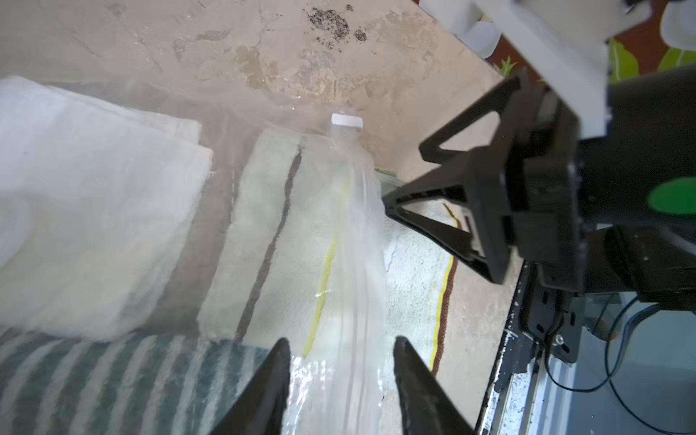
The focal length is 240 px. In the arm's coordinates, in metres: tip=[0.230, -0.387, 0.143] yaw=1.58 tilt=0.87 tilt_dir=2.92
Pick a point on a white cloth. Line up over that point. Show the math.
White cloth: at (107, 173)
Going straight down, the gripper lands at: (307, 331)
Gap right in the image ≈ -0.153 m
Gap up in the image ≈ 0.102 m
Image right, in the arm's axes = (cos(yaw), sin(yaw)) = (cos(1.58), sin(1.58)) = (-0.009, 1.000)
Image up, in the arm's axes = (-sin(yaw), cos(yaw)) = (-1.000, -0.009)
Move = gap right × image right + gap up × image up = -0.153 × (-0.009, 1.000) + 0.102 × (-1.000, -0.009) = (-0.101, -0.154) m
New position = tip + move = (0.230, -0.387) + (-0.101, -0.154) = (0.129, -0.541) m
Distance to move = √((-0.101)² + (-0.154)²) = 0.184 m
Lined up before moving (within 0.02 m)? 0.184 ≥ 0.02, so no
